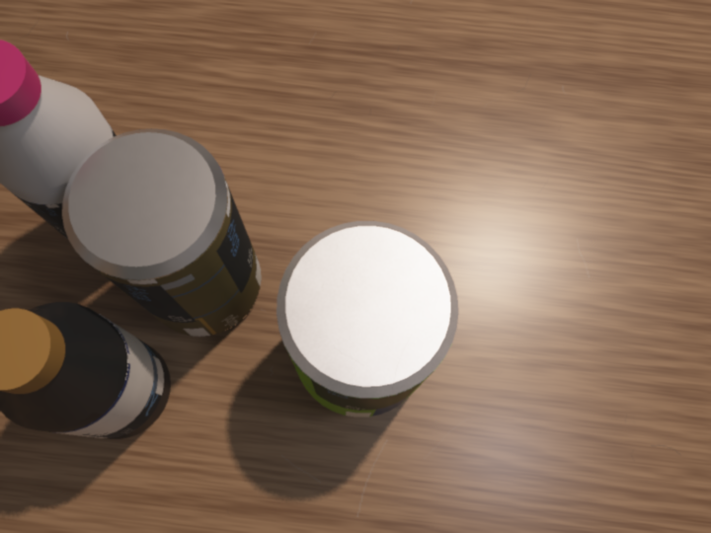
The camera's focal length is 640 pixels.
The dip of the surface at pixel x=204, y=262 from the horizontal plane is 90 deg.
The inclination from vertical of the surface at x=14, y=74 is 90 deg.
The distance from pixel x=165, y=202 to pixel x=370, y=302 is 9 cm.
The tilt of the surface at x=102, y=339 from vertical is 30 deg.
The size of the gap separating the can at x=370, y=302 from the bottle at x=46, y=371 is 7 cm.
